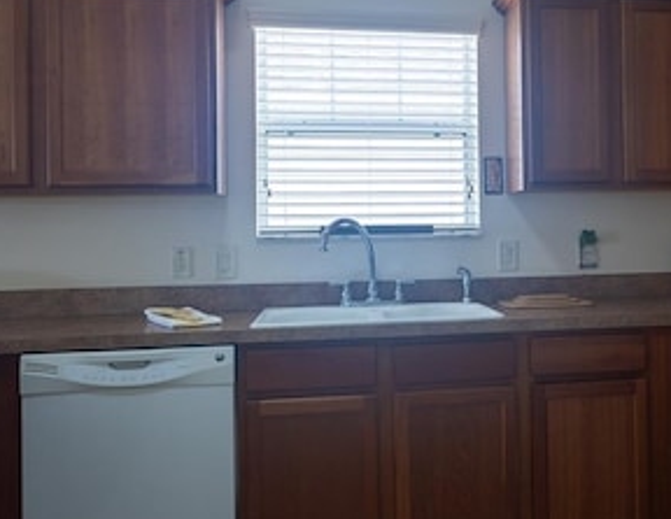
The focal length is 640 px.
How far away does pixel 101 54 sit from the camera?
2.39 metres

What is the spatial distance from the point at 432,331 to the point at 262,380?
586 millimetres

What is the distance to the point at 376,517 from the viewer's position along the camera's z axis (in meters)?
2.22

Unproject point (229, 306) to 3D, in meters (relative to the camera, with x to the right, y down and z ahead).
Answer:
(-0.42, 0.18, 2.72)

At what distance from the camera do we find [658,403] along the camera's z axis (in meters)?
2.25

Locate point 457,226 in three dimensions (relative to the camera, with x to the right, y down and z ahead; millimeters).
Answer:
(559, -153, 2808)

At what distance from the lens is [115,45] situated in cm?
238

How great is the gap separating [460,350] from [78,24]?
1.80 metres

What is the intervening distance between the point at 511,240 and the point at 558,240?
0.22 metres

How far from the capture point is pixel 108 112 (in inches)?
94.5

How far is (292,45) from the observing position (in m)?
2.73

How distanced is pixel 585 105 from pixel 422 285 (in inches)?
39.6

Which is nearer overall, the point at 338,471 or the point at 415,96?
the point at 338,471

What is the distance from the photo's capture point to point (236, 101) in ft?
8.97

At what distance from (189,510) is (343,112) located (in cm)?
163

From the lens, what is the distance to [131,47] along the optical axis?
2.38 m

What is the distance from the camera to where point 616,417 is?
225 cm

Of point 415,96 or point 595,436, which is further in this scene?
point 415,96

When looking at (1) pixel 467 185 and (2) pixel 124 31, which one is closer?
(2) pixel 124 31

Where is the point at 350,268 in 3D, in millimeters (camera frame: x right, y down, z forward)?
(82, 30, 2756)

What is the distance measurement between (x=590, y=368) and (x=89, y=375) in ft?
5.47
